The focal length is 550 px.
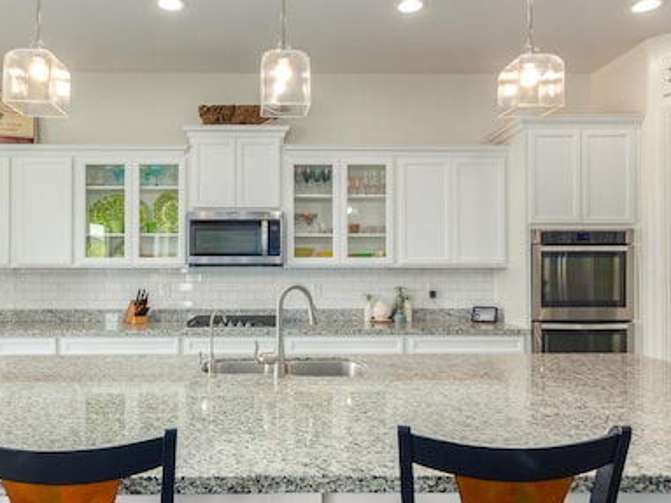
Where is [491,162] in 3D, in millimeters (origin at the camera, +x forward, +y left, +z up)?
(4148, -1106, 640)

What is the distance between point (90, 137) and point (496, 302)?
342 cm

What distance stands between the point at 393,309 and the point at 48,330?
2.47 meters

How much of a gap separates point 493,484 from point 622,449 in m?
0.22

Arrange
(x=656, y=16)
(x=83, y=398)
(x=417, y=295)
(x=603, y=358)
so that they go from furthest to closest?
(x=417, y=295) → (x=656, y=16) → (x=603, y=358) → (x=83, y=398)

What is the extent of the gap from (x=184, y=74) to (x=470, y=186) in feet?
7.70

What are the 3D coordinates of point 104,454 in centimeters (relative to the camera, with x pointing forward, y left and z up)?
(83, 37, -32)

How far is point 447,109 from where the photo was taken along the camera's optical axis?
14.8 ft

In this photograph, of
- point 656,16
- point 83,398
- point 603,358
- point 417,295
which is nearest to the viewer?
point 83,398

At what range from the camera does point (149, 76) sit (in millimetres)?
4272

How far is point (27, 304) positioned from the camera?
406cm

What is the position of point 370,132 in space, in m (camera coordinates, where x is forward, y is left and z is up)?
(4.46, -0.26, 0.94)

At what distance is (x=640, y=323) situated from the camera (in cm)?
388

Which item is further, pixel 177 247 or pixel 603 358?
pixel 177 247

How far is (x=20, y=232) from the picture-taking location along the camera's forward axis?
12.4 feet

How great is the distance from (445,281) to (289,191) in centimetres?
142

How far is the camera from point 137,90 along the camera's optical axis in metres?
4.26

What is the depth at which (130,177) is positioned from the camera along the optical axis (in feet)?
12.9

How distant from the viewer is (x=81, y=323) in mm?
4079

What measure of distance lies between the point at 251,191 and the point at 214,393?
248 centimetres

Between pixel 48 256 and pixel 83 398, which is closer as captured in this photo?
pixel 83 398

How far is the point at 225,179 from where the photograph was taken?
3.93 m
